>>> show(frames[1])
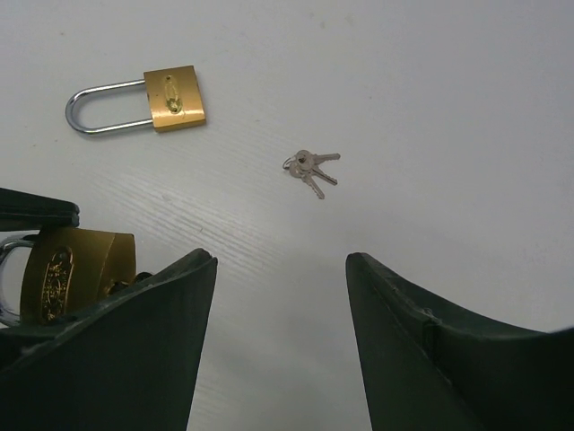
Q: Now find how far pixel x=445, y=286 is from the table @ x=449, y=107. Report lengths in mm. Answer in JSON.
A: {"answer_mm": 183}
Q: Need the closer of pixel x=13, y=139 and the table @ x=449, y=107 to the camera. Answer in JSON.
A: {"answer": "pixel x=13, y=139"}
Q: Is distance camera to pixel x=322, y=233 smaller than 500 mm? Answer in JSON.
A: {"answer": true}
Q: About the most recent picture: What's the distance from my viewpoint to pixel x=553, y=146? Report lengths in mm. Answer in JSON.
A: {"answer_mm": 367}
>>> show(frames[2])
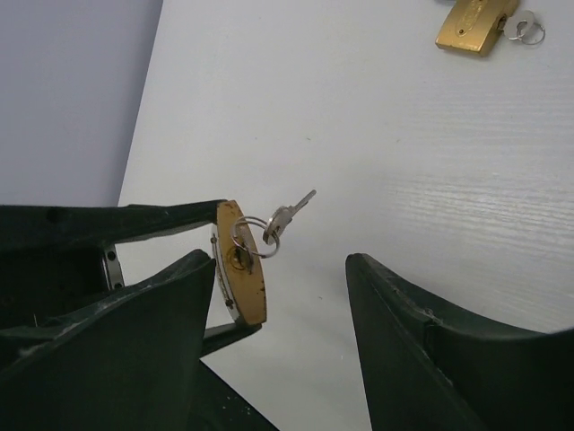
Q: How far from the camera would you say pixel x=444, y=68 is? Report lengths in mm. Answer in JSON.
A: {"answer_mm": 291}
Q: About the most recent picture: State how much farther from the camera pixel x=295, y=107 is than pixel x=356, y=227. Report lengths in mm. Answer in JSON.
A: {"answer_mm": 80}
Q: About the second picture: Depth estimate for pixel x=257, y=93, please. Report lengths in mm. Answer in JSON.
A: {"answer_mm": 463}
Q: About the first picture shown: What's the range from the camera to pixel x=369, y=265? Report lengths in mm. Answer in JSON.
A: {"answer_mm": 117}
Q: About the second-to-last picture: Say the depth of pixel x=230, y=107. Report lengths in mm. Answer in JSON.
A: {"answer_mm": 328}
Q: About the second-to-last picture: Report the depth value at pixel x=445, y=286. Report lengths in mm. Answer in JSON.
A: {"answer_mm": 313}
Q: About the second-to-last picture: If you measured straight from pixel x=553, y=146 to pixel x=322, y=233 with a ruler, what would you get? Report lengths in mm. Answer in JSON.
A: {"answer_mm": 272}
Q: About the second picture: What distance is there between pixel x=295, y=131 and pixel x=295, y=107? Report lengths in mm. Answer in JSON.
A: {"answer_mm": 30}
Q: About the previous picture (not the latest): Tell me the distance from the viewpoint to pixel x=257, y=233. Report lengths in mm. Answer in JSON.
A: {"answer_mm": 302}
